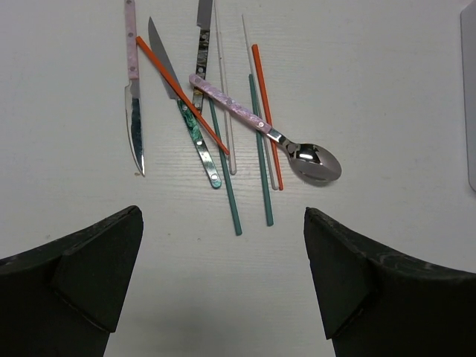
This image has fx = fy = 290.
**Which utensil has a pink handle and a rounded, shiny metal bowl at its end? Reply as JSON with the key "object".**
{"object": "spoon"}

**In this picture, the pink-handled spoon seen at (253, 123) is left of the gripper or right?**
Right.

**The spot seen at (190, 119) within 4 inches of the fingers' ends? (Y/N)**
N.

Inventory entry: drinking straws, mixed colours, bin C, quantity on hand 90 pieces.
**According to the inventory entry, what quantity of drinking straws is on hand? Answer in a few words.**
90 pieces

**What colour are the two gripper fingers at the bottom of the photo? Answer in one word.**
Black

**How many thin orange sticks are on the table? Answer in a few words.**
Two orange sticks

